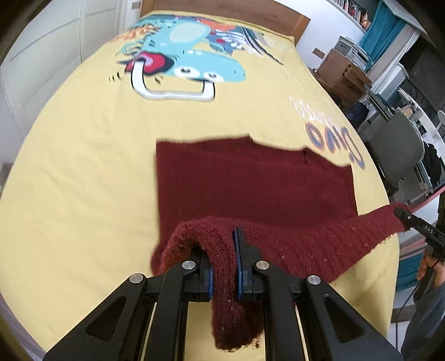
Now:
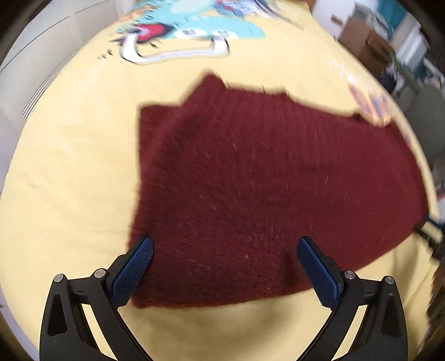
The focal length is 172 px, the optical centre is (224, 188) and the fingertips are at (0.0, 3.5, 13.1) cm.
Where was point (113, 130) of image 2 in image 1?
[134, 151]
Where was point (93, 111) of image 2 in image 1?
[114, 133]
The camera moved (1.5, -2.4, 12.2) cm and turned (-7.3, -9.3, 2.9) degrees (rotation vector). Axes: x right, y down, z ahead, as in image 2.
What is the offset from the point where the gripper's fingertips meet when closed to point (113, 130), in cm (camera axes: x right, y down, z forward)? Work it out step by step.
Same point in image 1: (134, 151)
Lens distortion: too large to triangulate
Estimated depth ≈ 18.0 cm
Right of the camera ≈ -14.4 cm
Down from the camera ≈ -7.5 cm
From the fingertips = (right, down, depth) - fingertips = (-14.4, -7.5, 18.0) - (0.0, 3.5, 13.1) = (-14.4, -11.0, 4.9) cm
Would the fingertips close on that exact spot? no
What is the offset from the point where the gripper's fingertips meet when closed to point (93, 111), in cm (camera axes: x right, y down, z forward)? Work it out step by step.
Same point in image 1: (114, 133)
Lens distortion: too large to triangulate
Estimated depth ≈ 18.9 cm
Right of the camera ≈ -20.5 cm
Down from the camera ≈ -11.9 cm
From the fingertips = (right, down, depth) - fingertips = (-20.5, -11.9, 18.9) - (0.0, 3.5, 13.1) = (-20.5, -15.4, 5.8) cm
Would the fingertips close on that exact spot? no
